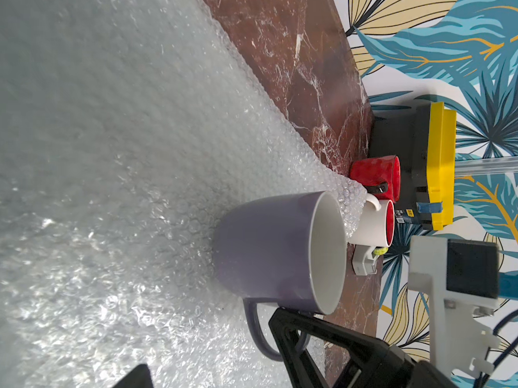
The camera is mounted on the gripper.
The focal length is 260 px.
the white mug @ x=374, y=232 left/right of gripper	right
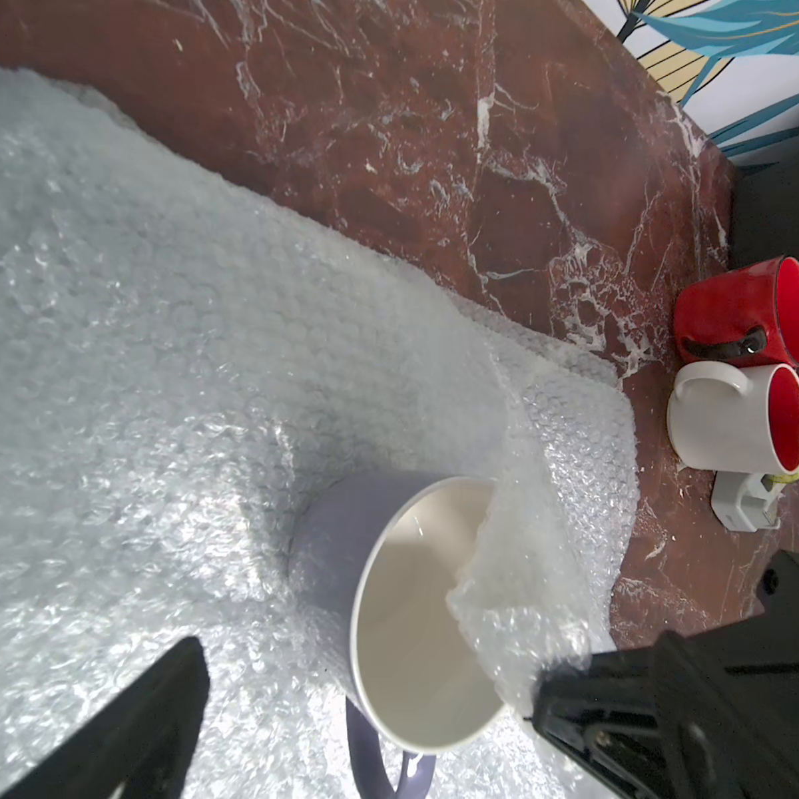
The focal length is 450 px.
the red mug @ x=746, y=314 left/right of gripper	right
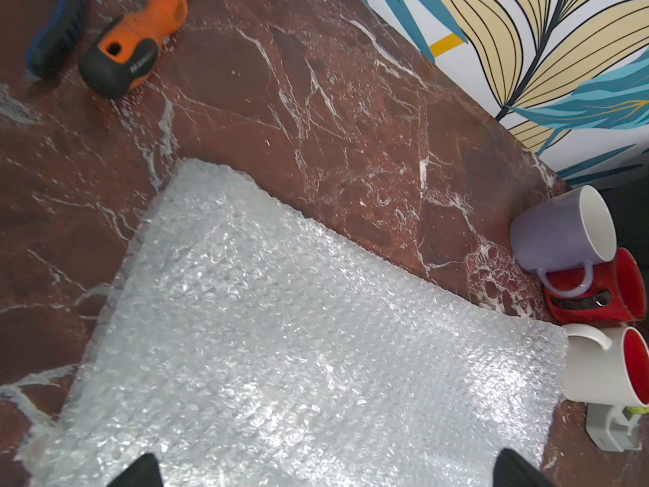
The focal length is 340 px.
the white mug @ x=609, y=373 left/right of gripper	right
